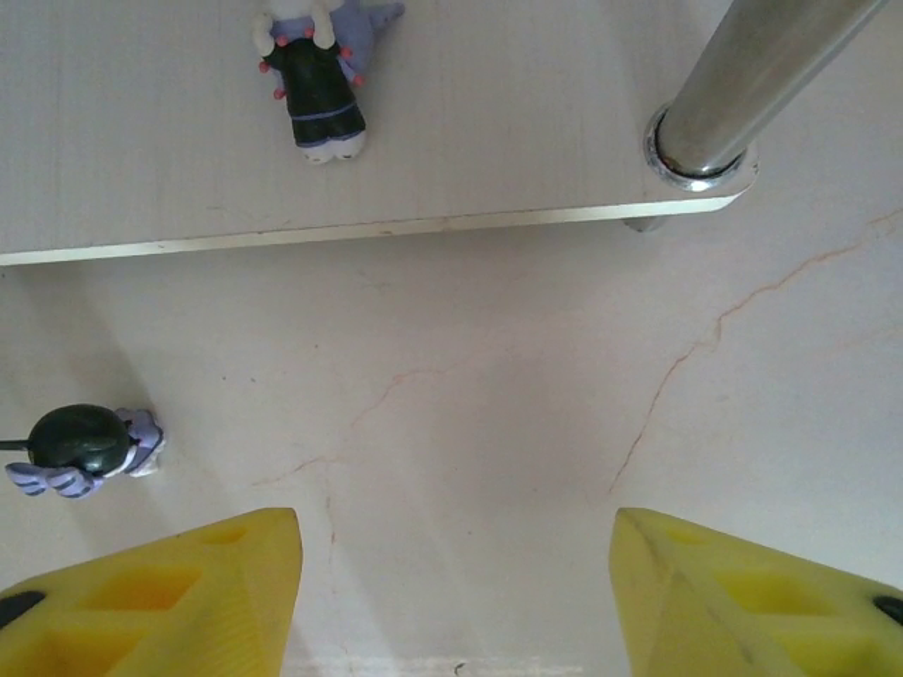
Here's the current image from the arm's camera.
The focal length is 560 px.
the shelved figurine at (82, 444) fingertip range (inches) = 7.5
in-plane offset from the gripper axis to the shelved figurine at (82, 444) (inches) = left: 5.8 / down: 2.5
